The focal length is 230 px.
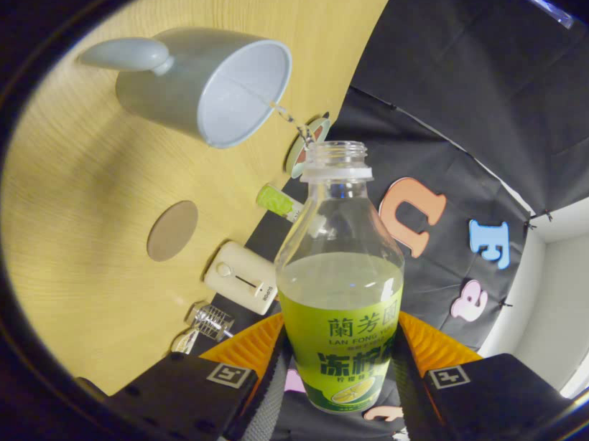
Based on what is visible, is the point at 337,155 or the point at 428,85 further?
the point at 428,85

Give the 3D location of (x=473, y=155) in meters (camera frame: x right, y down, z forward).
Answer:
(0.873, -0.389, 0.855)

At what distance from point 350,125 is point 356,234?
2.998ft

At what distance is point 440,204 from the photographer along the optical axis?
868 millimetres

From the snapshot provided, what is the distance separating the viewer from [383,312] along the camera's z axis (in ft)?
0.300

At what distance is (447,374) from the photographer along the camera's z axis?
0.173ft

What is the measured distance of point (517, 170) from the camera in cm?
75.1

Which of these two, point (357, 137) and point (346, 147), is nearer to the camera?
point (346, 147)

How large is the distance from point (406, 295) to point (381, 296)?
3.001ft

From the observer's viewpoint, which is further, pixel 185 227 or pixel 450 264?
pixel 450 264

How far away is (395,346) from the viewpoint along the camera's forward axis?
10.4cm

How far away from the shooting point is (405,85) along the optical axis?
0.736 meters

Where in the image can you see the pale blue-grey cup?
(205, 86)

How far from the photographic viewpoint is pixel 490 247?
87.3 cm

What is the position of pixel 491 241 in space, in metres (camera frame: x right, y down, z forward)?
(1.010, 0.131, 0.876)

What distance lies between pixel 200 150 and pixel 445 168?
40.12 inches

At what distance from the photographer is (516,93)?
45.7cm

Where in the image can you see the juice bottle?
[340,280]

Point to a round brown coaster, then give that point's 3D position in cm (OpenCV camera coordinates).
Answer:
[172,230], at (-18.5, 1.7, 31.1)

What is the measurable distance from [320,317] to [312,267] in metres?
0.026

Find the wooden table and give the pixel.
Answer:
(87, 172)
